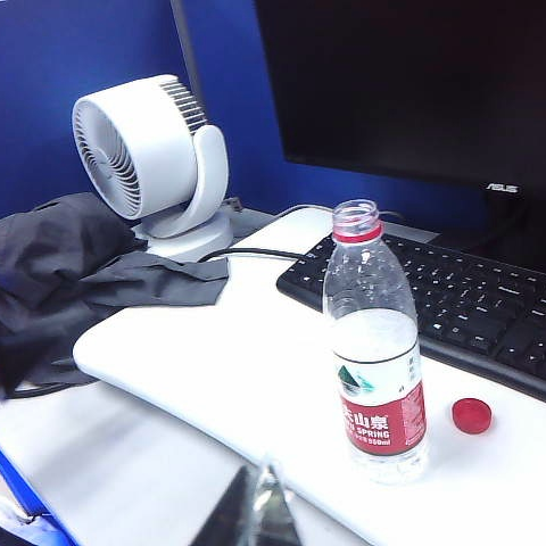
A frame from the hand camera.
Q1. How wide do my fingers need to spread to hold the round cap in metres? Roughly is fine. Just the number.
A1. 0.03

Q2. Please compare the round cap and the table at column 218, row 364 and say which is nearer to the camera.
A2. round cap

Q3. I'd like to know the distance between the round cap at column 473, row 415 and the table. In metres, please. Roughly is fine. Just the number.
A3. 0.27

